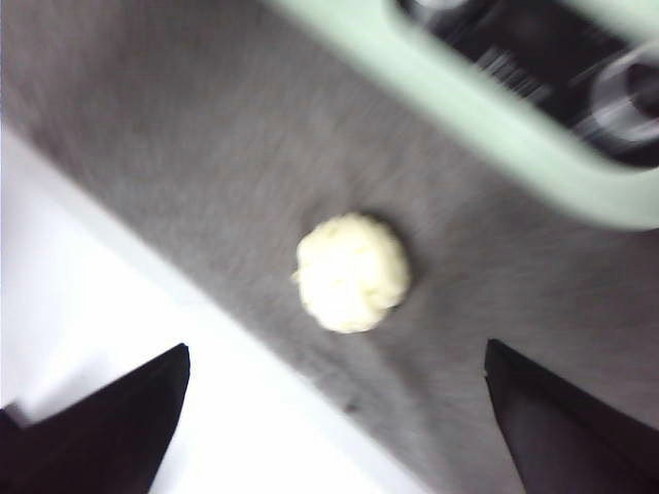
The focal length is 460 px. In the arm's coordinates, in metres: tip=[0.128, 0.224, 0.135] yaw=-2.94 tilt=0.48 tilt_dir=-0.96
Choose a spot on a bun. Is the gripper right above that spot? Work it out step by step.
Bun: pixel (350, 272)
Spot straight below the gripper: (379, 323)
Gap right in the picture ≈ -0.012 m
Gap up in the picture ≈ 0.023 m
Picture right, in the arm's axes = (cos(yaw), sin(yaw)) = (cos(-2.94), sin(-2.94)) = (-0.980, -0.200)
Picture up, in the arm's axes = (-sin(yaw), cos(yaw)) = (0.200, -0.980)
Move = gap right × picture right + gap up × picture up = -0.012 × (-0.980, -0.200) + 0.023 × (0.200, -0.980) = (0.016, -0.020) m
Goal = tip + move = (0.128, 0.224) + (0.016, -0.020) = (0.144, 0.204) m
Length of the move = √(0.016² + (-0.020)²) = 0.026 m
Lined up (within 0.02 m)? 0.026 ≥ 0.02, so no
